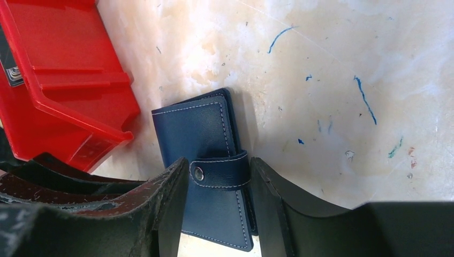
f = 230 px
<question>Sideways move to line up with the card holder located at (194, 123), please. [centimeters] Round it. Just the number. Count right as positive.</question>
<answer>-2</answer>
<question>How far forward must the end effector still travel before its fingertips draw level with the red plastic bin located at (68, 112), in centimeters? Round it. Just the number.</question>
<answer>3</answer>
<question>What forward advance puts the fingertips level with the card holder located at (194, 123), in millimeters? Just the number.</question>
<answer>27</answer>
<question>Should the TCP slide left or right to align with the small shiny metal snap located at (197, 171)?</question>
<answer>left</answer>
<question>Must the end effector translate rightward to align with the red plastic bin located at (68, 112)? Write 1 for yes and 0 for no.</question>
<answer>0</answer>
